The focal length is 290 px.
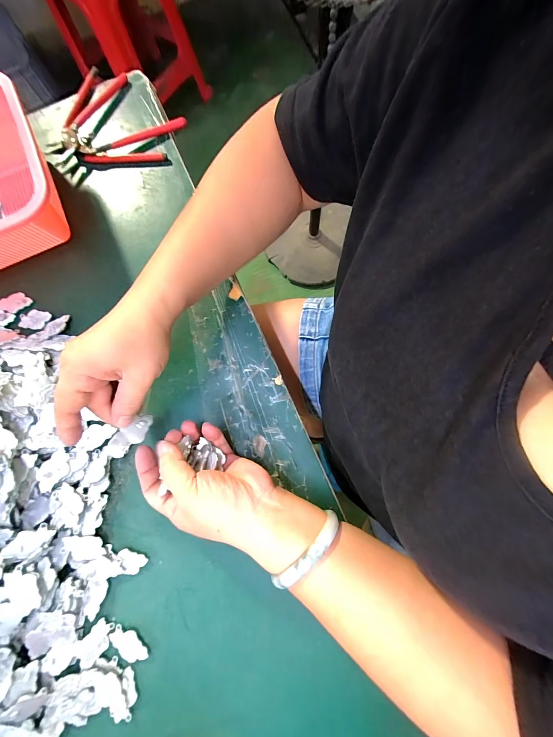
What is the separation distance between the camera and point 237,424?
0.295 metres

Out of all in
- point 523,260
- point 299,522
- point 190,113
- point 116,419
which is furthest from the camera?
point 190,113

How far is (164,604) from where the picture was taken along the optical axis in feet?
0.902

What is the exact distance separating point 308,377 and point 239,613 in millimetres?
286

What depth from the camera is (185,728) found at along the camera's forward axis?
25.1 cm

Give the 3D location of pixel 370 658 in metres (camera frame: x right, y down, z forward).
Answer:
(0.061, 0.189, 0.186)

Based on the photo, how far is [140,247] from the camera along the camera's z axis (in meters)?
0.339

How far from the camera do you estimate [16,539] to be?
0.834 ft

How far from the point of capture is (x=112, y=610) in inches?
10.78

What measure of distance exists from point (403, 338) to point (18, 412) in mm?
344

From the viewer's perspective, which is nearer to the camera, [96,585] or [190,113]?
[96,585]

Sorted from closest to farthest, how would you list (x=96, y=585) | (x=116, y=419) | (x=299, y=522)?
(x=299, y=522), (x=116, y=419), (x=96, y=585)

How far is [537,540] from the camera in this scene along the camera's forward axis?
125 mm

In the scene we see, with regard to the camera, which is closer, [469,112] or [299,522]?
[469,112]

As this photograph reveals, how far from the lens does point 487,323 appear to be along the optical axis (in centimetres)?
14.0

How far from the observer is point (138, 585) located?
27.7cm

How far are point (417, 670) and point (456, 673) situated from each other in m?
0.022

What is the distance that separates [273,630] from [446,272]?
335 millimetres

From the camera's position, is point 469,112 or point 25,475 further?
point 25,475

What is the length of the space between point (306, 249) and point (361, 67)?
92.2cm

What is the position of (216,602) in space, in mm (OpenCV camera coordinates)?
(-57, 222, 273)

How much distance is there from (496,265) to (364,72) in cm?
14.4

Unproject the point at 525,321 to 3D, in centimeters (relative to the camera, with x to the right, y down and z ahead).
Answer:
(11.4, -2.1, 13.0)
